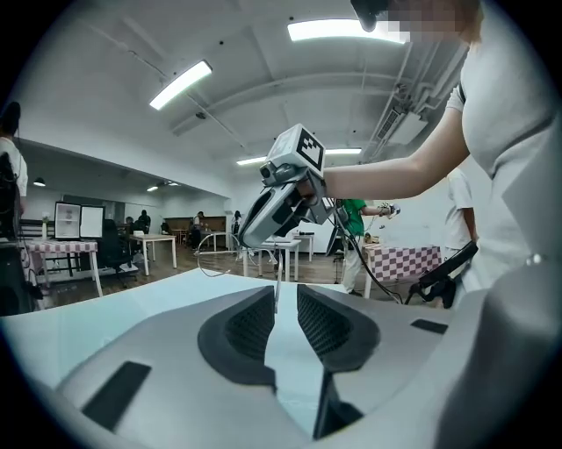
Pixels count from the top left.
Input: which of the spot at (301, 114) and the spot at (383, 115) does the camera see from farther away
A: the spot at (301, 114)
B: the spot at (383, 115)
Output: A: the spot at (301, 114)
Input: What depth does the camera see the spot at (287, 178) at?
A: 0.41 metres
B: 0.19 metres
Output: B: 0.19 metres
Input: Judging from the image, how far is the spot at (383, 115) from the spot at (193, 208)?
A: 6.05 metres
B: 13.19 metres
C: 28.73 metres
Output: A: 6.05 metres
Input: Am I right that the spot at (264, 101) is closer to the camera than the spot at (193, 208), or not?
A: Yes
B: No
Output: A: Yes
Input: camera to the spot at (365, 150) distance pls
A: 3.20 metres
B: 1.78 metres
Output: A: 3.20 metres
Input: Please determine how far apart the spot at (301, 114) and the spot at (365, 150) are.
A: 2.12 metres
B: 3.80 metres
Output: A: 2.12 metres
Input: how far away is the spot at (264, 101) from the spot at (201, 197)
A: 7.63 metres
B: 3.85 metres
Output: B: 3.85 metres
